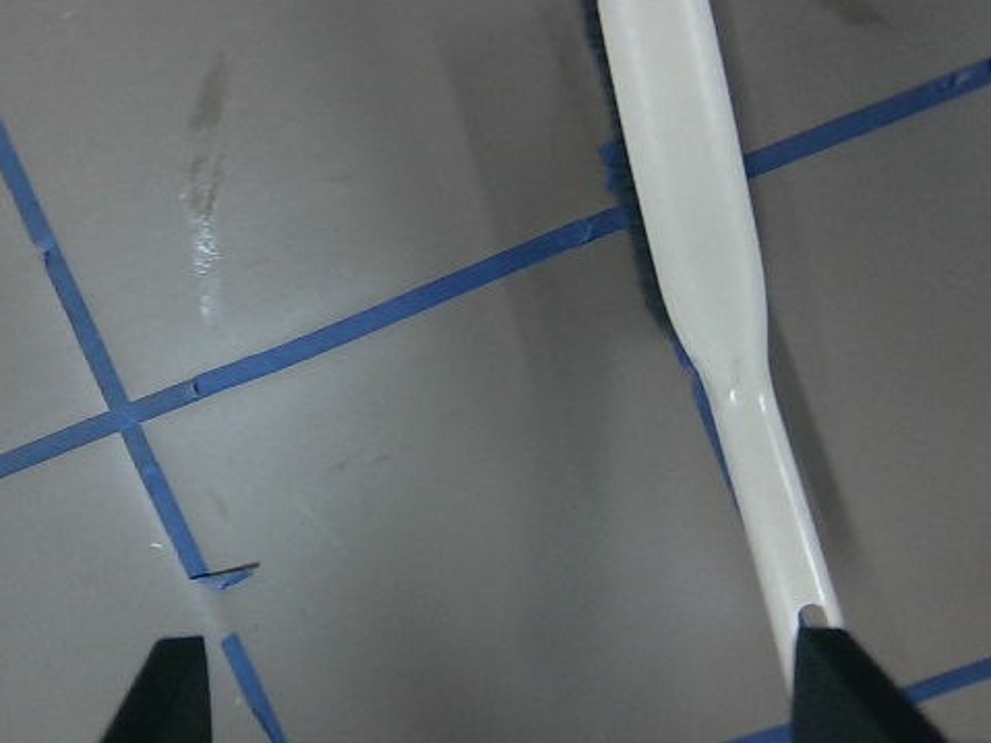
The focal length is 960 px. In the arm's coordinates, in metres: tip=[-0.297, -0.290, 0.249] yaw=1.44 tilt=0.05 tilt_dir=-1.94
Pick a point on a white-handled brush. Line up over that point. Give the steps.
White-handled brush: pixel (669, 81)
Going straight down, the gripper lands at: (481, 386)
Gap right in the picture ~ 0.068 m
Gap up in the picture ~ 0.120 m
Picture right, in the arm's axes = (cos(yaw), sin(yaw)) = (cos(1.44), sin(1.44)) = (0.130, 0.991)
Picture up, in the arm's axes = (-sin(yaw), cos(yaw)) = (-0.991, 0.130)
Move = gap right * picture right + gap up * picture up = 0.068 * (0.130, 0.991) + 0.120 * (-0.991, 0.130) = (-0.110, 0.083) m
New position = tip + move = (-0.297, -0.290) + (-0.110, 0.083) = (-0.407, -0.207) m
Distance to move = sqrt((-0.110)**2 + 0.083**2) = 0.138 m
Lined up before moving (within 0.02 m)? 0.138 >= 0.02, so no
